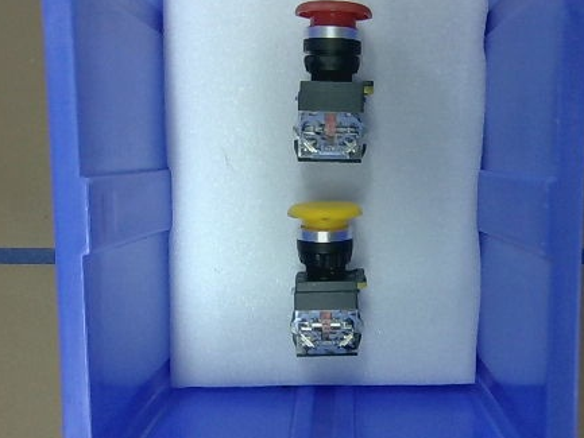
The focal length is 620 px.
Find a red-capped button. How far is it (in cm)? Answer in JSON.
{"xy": [323, 12], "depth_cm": 31.2}
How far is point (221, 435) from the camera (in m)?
0.312
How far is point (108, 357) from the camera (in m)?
0.277
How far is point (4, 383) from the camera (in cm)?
38.9
